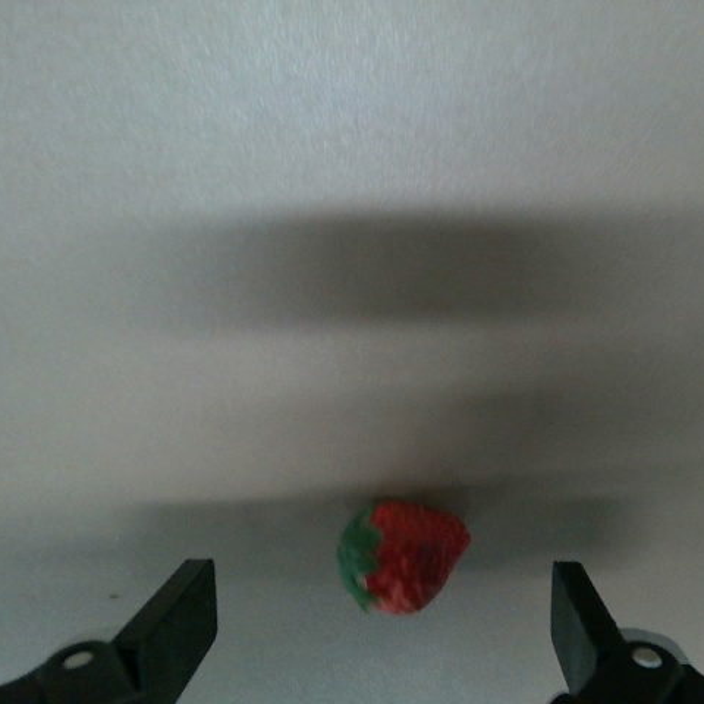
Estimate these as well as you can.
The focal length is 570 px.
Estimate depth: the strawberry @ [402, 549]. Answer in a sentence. It's about 16.0 cm away.
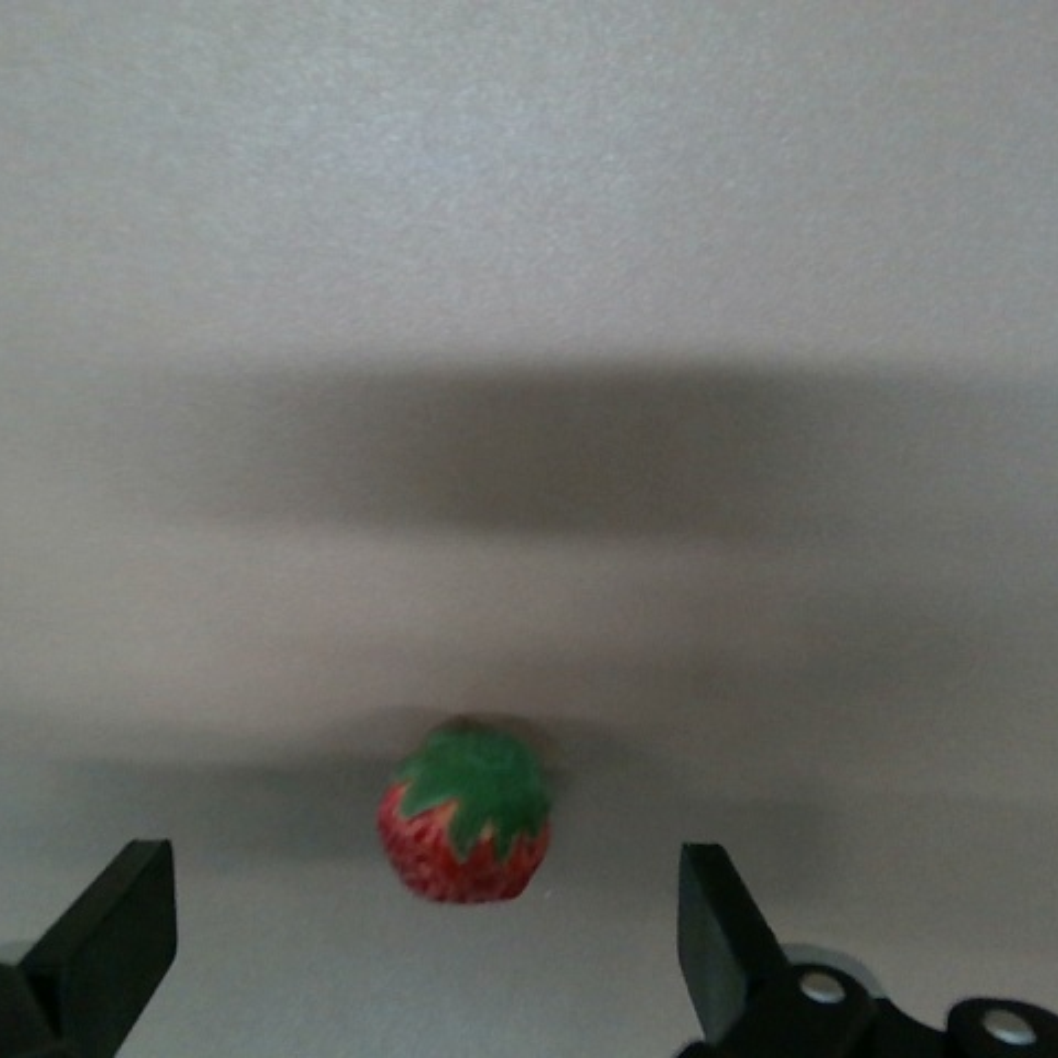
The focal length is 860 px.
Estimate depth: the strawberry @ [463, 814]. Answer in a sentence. It's about 15.0 cm away.
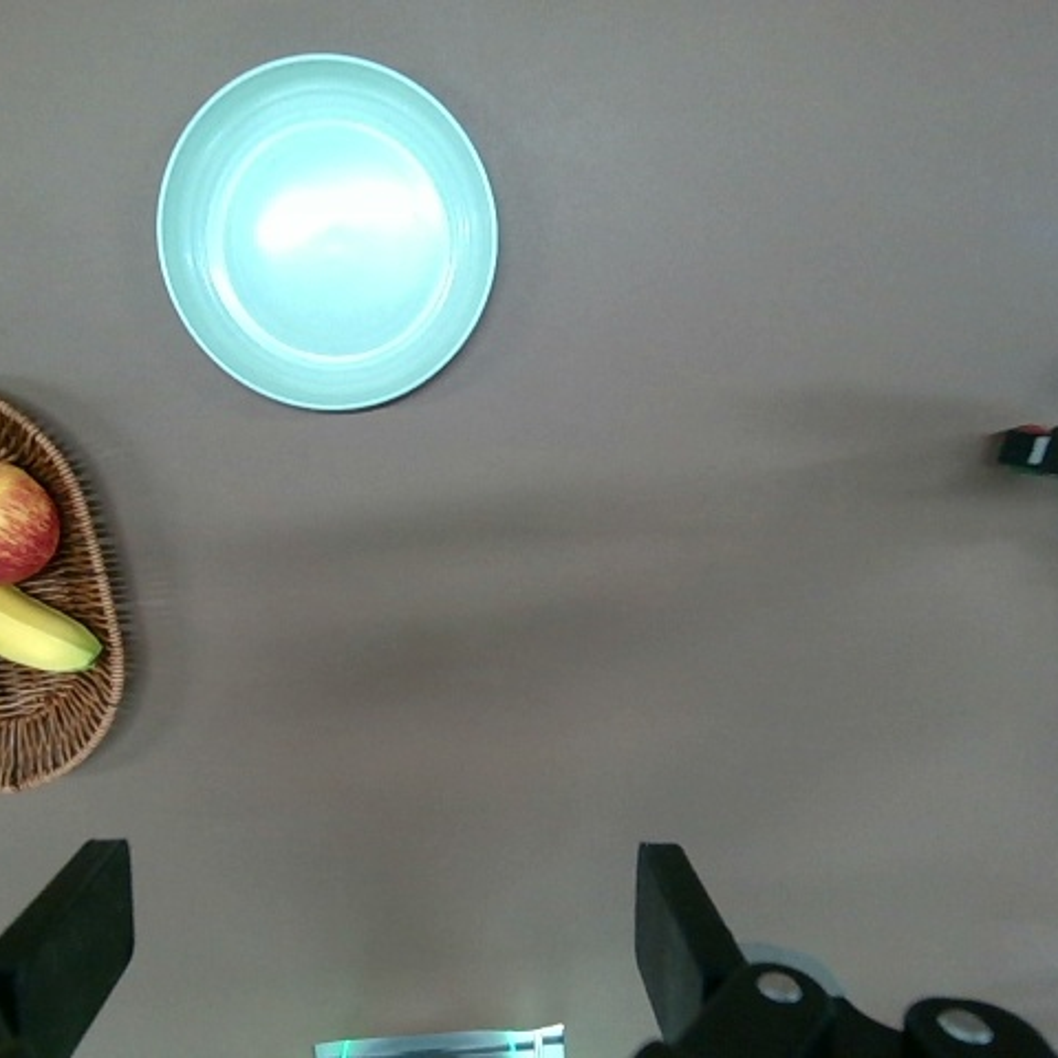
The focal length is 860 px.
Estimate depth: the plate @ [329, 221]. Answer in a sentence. It's about 51.2 cm away.
